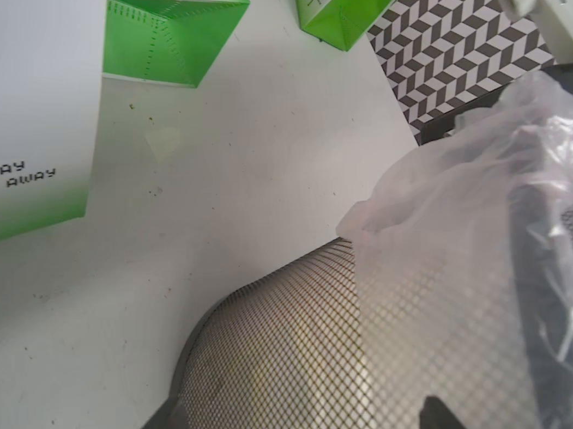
Relative to where the jaws point in the wrist view, the bag located at (176, 2) is 3.5 inches up.
